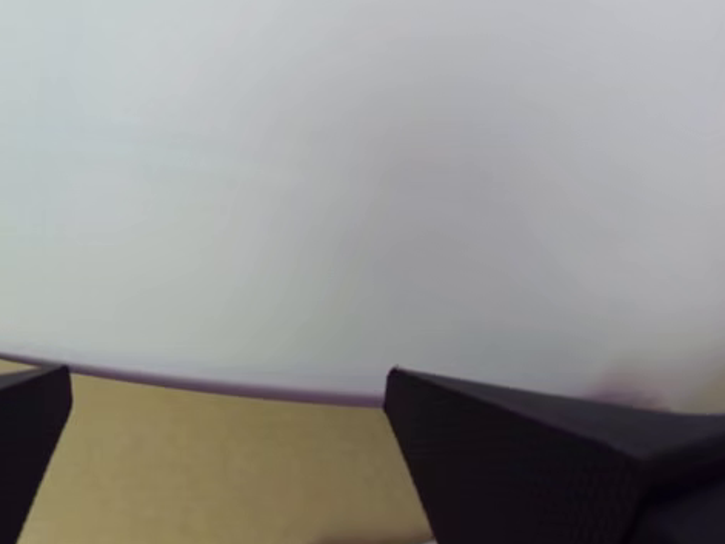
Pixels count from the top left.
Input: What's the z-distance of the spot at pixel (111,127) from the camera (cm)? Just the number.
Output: 31.9
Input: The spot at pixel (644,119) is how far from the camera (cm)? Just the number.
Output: 42.9
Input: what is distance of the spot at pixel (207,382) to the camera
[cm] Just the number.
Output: 55.2
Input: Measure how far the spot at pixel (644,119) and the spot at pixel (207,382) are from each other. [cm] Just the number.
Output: 51.7
